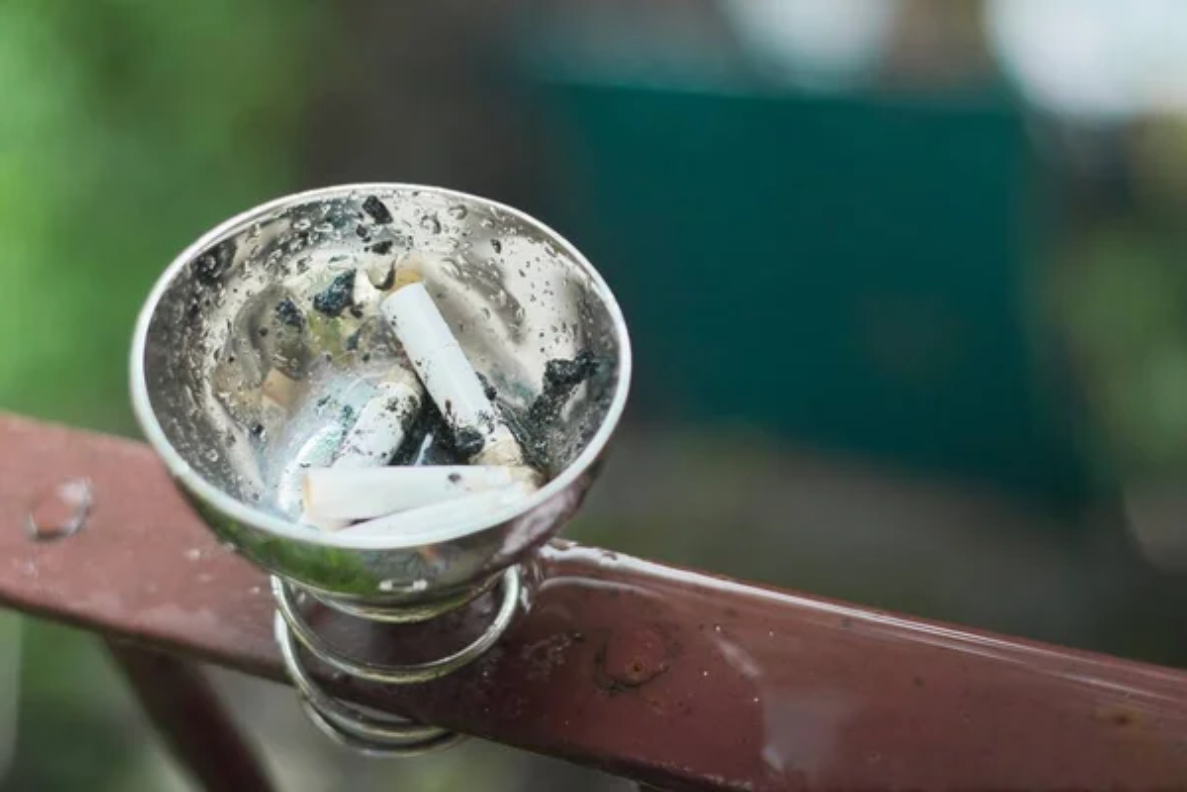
| the white cigarette filter seen at x=400, y=488 camera distance | 25.0 centimetres. |
| depth of the metal ashtray seen at x=329, y=359 | 27.9 centimetres. |
| range the white cigarette filter seen at x=400, y=488 to the metal ashtray seen at x=329, y=359 | 3.6 centimetres. |
| the point at x=287, y=276 depth | 27.0 centimetres. |
